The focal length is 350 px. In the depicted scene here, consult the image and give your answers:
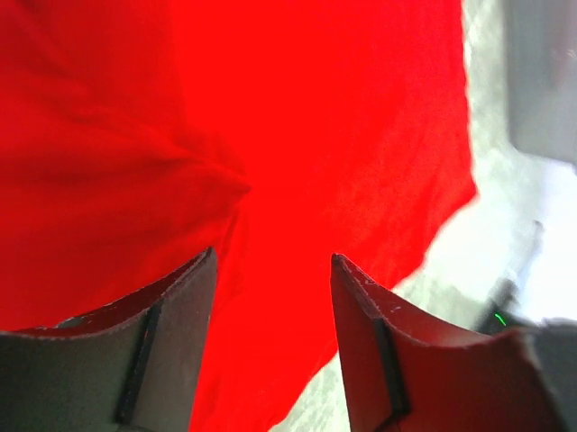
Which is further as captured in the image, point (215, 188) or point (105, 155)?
point (215, 188)

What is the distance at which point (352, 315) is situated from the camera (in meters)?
0.101

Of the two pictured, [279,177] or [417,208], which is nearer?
[279,177]

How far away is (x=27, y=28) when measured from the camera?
11.9 cm

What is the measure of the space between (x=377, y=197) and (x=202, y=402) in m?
0.196

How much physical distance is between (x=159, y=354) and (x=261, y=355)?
6.44 inches

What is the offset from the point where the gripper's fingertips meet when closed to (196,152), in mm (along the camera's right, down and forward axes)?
(-38, -50, 24)

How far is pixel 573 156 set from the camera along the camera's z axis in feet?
1.458

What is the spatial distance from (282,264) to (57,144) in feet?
0.467

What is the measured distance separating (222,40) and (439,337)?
0.530 feet

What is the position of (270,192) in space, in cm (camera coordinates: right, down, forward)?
(-1.0, -1.6, 21.2)

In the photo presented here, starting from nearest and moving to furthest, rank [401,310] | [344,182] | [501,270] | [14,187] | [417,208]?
[401,310] → [14,187] → [344,182] → [417,208] → [501,270]

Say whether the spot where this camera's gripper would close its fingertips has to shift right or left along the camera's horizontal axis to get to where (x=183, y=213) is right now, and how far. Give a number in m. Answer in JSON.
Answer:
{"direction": "left", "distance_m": 0.045}

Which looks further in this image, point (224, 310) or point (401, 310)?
point (224, 310)

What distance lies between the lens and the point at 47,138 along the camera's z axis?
0.421 ft

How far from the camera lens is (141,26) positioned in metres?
0.143

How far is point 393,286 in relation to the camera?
0.332 meters

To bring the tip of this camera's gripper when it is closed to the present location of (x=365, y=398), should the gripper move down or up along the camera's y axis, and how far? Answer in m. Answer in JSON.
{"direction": "down", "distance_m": 0.025}

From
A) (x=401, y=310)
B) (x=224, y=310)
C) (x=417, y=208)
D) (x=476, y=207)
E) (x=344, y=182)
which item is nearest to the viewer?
(x=401, y=310)

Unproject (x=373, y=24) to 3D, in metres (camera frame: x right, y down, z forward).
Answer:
(0.060, -0.134, 0.241)

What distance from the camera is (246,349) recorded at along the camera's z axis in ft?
0.740

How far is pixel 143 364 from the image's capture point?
7.6 centimetres

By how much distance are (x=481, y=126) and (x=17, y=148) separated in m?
0.445

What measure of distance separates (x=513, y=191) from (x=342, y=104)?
463 millimetres

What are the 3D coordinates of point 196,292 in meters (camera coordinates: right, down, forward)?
(-0.030, 0.024, 0.115)

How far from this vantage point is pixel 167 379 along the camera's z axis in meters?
0.090

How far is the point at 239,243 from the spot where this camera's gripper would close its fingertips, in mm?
58
